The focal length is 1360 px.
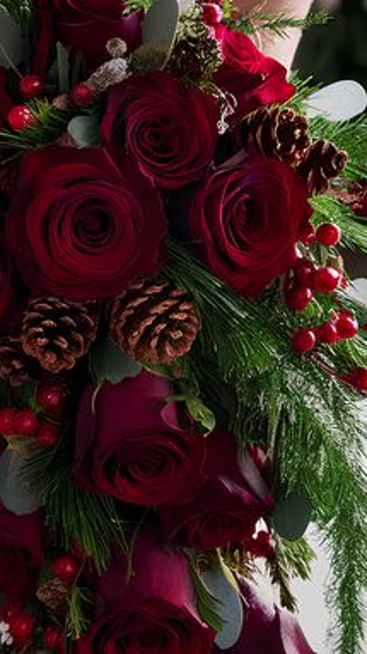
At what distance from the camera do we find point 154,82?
720mm

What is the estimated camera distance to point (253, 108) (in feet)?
2.45

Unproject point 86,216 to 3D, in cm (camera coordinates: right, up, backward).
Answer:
(-5, 5, -67)

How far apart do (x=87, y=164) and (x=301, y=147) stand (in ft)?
0.38

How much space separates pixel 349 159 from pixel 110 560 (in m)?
0.26

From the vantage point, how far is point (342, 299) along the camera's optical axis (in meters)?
0.78

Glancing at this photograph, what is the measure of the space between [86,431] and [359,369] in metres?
0.16

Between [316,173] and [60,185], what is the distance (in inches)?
5.5

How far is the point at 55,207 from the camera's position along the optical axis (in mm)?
665

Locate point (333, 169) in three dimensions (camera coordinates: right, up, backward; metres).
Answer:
(0.08, 0.08, -0.72)

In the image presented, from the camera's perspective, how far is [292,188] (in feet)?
2.30

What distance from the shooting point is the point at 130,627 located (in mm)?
688

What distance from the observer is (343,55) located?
2.82m

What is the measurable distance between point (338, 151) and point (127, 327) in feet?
0.49

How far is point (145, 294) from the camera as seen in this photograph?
2.26 feet

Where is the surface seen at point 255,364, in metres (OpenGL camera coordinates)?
(0.04, -0.02, -0.71)

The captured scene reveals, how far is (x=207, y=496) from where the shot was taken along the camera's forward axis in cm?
71

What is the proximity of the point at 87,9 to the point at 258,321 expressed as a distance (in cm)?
19
